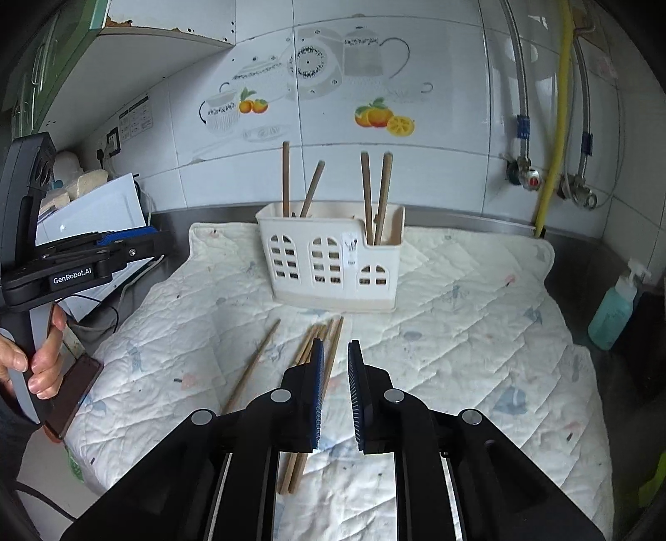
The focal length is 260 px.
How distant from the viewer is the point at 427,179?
1.296ft

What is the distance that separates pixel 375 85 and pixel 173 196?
1.777ft

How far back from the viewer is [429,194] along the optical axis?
1.345 ft

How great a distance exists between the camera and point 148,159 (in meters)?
0.500

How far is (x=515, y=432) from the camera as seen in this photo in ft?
0.602

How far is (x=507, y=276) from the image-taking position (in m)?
0.398

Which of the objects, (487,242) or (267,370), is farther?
(487,242)

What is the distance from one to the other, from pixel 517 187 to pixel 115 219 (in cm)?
84.3

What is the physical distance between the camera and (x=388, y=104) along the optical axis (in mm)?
339

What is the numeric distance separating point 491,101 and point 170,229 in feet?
2.579

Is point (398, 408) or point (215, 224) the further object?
point (215, 224)

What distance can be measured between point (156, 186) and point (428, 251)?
692 millimetres

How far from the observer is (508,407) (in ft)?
0.689

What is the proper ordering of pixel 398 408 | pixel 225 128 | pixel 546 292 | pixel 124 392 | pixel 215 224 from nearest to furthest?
pixel 398 408
pixel 124 392
pixel 546 292
pixel 225 128
pixel 215 224

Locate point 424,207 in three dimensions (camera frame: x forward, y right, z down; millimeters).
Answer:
(422, 164, -136)

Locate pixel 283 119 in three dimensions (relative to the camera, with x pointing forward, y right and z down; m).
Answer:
(0.393, -0.089, -0.298)

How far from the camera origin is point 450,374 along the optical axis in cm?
26.5

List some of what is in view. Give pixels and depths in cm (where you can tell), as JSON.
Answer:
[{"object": "holder", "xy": [329, 261], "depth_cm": 33.5}, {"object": "lone chopstick", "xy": [252, 366], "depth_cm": 29.4}, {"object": "quilted cloth", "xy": [457, 333], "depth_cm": 31.8}, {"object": "blue soap bottle", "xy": [616, 312]}, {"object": "phone", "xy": [70, 396]}]
